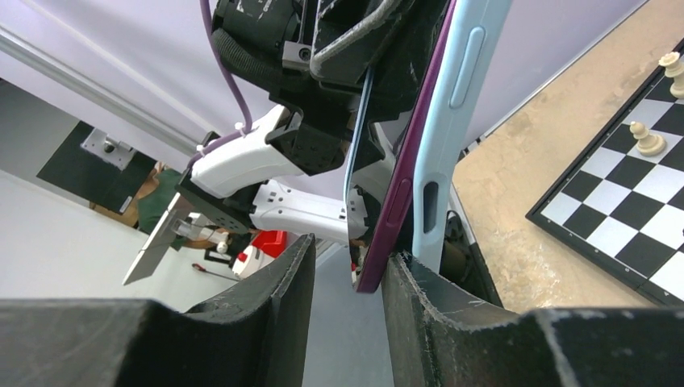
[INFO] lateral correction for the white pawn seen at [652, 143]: right
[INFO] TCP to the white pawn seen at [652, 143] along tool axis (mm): 213
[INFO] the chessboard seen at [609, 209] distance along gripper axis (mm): 171
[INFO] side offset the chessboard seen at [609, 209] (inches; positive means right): +11
